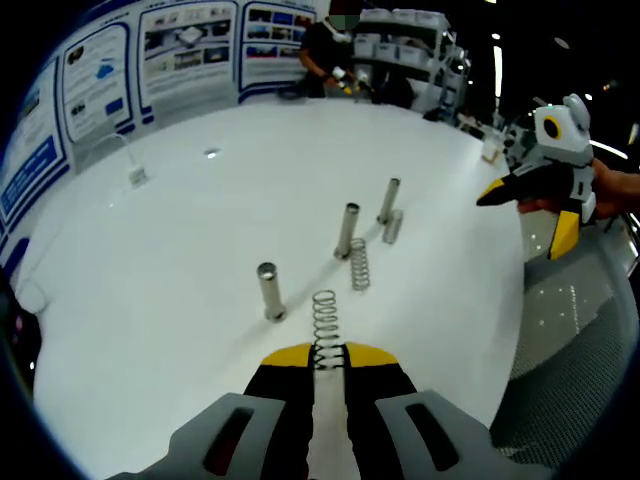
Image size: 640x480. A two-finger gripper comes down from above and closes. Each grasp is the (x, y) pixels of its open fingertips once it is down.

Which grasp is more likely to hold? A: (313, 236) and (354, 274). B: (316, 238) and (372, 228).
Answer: B

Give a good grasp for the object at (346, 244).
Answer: [[328, 229], [365, 237]]

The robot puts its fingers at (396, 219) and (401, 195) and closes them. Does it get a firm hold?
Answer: Yes

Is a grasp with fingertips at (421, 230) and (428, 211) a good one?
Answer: No

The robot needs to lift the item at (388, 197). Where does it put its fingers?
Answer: [[371, 201], [404, 210]]

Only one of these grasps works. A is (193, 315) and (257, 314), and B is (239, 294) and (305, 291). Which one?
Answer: B

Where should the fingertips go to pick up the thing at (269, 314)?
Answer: [[234, 314], [307, 279]]

